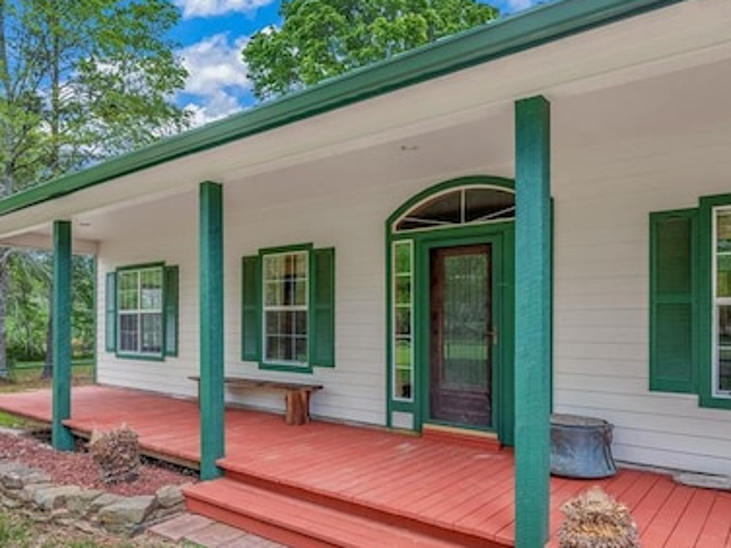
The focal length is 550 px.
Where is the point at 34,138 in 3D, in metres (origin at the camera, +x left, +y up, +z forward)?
(6.71, 2.71, 11.95)

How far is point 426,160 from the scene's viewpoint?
4588 millimetres

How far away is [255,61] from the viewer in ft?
53.8

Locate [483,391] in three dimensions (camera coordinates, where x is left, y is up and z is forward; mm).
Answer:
(-1050, -1047, 4727)

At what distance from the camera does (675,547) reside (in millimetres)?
2552

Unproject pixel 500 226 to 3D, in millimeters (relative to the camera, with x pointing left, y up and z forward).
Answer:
(-1170, 397, 4669)

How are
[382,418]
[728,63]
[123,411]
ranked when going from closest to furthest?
[728,63]
[382,418]
[123,411]

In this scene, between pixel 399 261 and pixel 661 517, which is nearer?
pixel 661 517

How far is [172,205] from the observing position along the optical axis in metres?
6.04

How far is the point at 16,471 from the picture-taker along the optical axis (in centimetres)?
475

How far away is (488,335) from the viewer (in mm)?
4724

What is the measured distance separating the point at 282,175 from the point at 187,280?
3375 millimetres

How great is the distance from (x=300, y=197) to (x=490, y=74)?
371 centimetres

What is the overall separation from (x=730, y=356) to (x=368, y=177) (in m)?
3.31

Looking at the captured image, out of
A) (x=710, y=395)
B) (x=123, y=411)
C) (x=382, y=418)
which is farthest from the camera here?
(x=123, y=411)

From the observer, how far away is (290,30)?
15.9 metres

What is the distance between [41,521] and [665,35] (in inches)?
193

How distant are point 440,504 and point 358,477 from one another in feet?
2.55

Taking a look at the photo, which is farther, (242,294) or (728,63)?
(242,294)

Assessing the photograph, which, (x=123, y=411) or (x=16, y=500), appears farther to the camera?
(x=123, y=411)

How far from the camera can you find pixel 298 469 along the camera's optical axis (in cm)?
405

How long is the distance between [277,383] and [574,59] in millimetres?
4845

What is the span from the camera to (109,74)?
13291 mm
